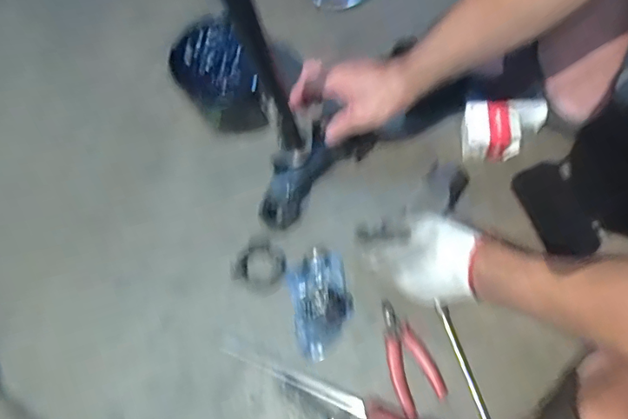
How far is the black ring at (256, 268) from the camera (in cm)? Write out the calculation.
Opposite edges: (274, 243), (246, 287)
Actual size ≈ 6.5 cm
Apparent size = √((274 - 246)² + (287 - 243)²) = 52 px
Focal length ≈ 490 px
Distance = focal length × actual size / apparent size = 490 × 6.5 / 52 = 61.2 cm
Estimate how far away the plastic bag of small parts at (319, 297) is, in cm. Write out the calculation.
Opposite edges: (307, 253), (324, 358)
Actual size ≈ 12.6 cm
Apparent size = √((324 - 307)² + (358 - 253)²) = 106 px
Distance = focal length × actual size / apparent size = 490 × 12.6 / 106 = 58.2 cm
